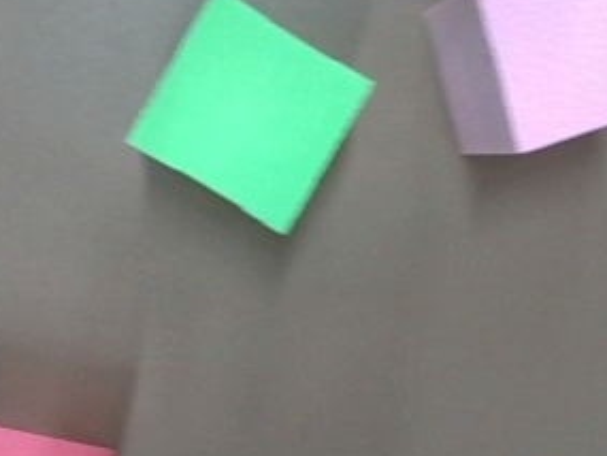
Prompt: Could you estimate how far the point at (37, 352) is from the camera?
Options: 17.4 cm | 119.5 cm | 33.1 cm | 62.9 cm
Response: 33.1 cm

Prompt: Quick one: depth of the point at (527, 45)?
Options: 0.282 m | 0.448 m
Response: 0.282 m

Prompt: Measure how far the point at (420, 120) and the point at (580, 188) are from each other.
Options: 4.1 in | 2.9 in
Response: 2.9 in

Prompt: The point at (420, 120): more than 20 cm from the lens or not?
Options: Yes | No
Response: Yes

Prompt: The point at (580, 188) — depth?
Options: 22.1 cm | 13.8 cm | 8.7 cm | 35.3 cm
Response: 35.3 cm

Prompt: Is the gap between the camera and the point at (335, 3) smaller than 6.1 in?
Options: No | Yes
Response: No

